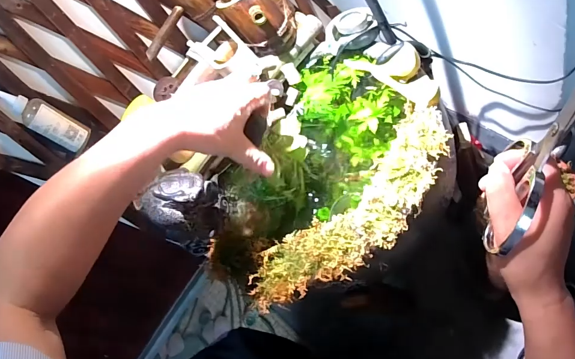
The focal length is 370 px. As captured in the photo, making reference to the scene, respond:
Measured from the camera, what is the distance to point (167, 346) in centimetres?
117.4

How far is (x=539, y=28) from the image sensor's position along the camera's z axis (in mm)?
387

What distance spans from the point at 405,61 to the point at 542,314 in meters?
0.342

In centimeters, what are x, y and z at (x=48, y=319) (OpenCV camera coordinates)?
(-20.0, 10.8, 24.2)

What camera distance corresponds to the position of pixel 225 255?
0.459m

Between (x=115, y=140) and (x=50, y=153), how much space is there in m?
0.309

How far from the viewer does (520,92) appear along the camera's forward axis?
54.0 centimetres

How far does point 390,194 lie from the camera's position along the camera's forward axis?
1.246ft

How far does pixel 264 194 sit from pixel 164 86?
0.257m

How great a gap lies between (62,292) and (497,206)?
338 mm

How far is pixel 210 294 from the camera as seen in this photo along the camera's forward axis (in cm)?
114.7

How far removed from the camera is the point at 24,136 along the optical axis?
1.549 feet

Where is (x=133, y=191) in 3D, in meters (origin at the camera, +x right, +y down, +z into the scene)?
(-0.128, 0.008, 0.289)

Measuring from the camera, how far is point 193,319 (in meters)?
1.151

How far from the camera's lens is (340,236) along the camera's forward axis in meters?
0.387

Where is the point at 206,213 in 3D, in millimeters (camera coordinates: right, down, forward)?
(-115, 47, 514)
